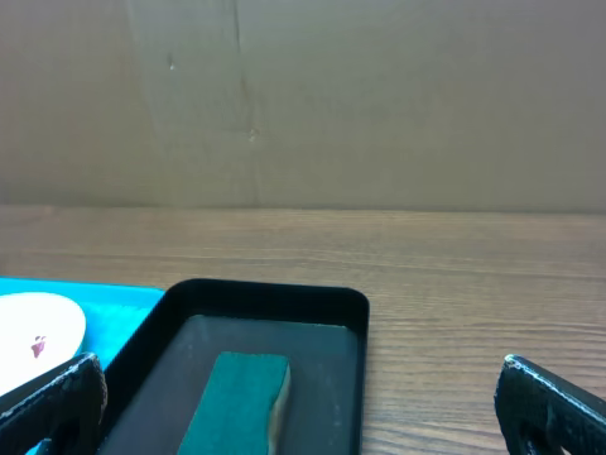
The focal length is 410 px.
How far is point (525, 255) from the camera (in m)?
0.481
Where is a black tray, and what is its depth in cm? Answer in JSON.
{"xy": [303, 322], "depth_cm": 38.8}
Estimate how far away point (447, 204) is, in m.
0.600
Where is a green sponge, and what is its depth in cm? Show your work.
Pixel: (235, 424)
Opposite edges: (201, 399), (280, 416)
Apparent size = sqrt((280 - 201)^2 + (416 - 399)^2) = 81 px
Actual size ≈ 5.5 cm
Depth = focal length * actual size / apparent size = 410 * 5.5 / 81 = 27.8 cm
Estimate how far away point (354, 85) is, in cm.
54.5
